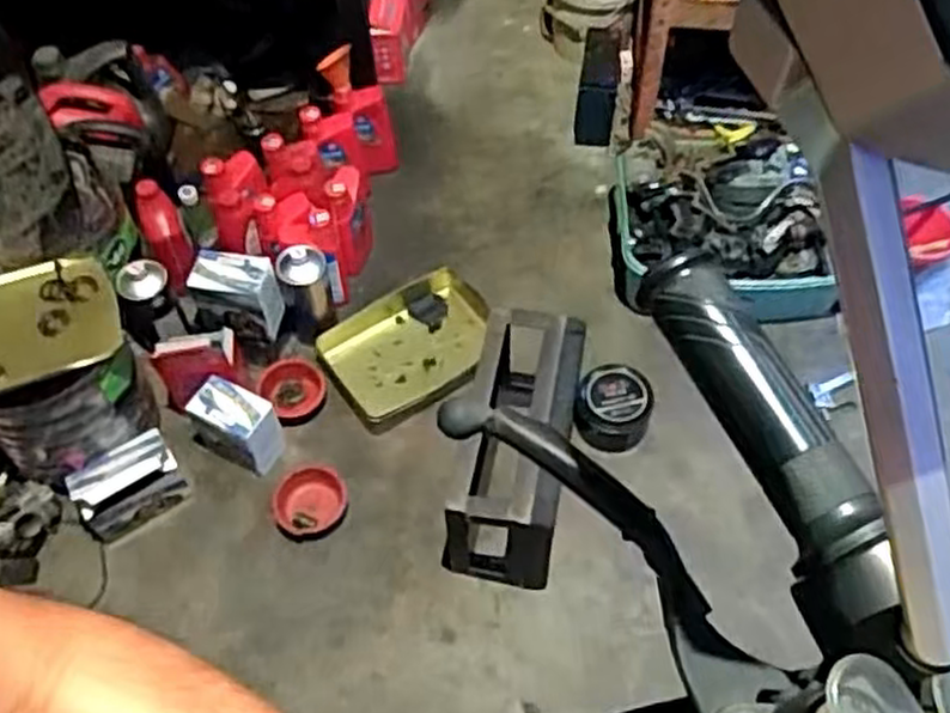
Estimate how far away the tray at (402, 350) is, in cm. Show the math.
Edge pixels: (339, 392), (484, 299)
Real size ≈ 31.3 cm
Apparent size = √((484 − 339)² + (392 − 299)²) = 172 px
Focal length ≈ 910 px
Depth = focal length × real size ÷ apparent size = 910 × 31.3 ÷ 172 = 165.6 cm
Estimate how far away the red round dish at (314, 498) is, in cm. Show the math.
Edge pixels: (271, 503), (348, 503)
Real size ≈ 12.5 cm
Apparent size = 348 − 271 = 77 px
Depth = focal length × real size ÷ apparent size = 910 × 12.5 ÷ 77 = 147.7 cm
